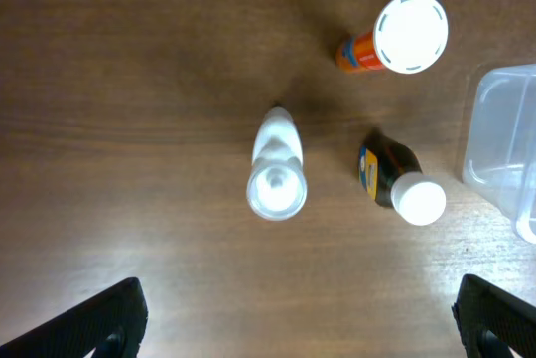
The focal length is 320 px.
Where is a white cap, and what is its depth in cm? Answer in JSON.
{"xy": [412, 24], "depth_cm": 14.6}
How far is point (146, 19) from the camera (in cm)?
26.0
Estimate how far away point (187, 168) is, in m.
0.298
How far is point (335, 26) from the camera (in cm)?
27.0
